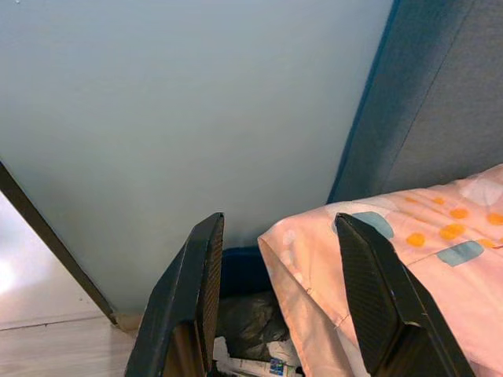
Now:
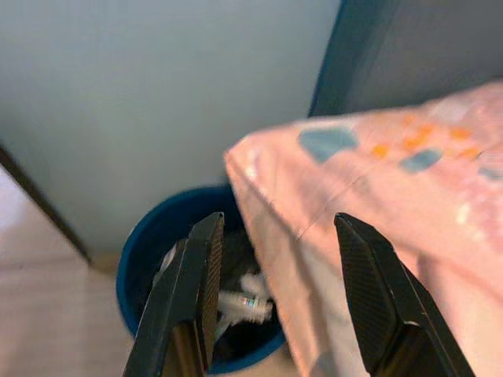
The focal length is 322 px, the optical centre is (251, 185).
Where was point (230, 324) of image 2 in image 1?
out of view
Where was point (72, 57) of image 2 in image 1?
[115, 141]
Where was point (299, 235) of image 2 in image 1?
[338, 323]
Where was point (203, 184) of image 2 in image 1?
[229, 247]
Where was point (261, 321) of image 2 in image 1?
out of view
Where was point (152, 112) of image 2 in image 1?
[184, 184]
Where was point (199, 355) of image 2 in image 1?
on the gripper
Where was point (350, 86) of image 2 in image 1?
[378, 163]
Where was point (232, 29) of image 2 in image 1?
[262, 111]
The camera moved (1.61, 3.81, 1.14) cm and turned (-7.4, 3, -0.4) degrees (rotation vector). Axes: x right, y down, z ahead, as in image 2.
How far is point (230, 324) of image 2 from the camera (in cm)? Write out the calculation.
In image 1: out of view, so can't triangulate
Estimated depth ≈ 57.9 cm
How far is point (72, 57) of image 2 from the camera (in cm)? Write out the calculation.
In image 1: (115, 141)
Lens distortion: small
With the camera's turn undone = (115, 141) rotated by (7.4, -3, 0.4) degrees = (91, 95)
Shift in y = 95 − 57 = 38 px
Pixels from centre = 95 − 185 = -90 px
Depth = (focal length × move down − pixels from centre × move ahead) ÷ shift = (322 × 3.81 − (-90) × 1.14) ÷ 38 = (1226.82 − (-102.6)) ÷ 38 = 1329.42 ÷ 38 = 35.0 cm
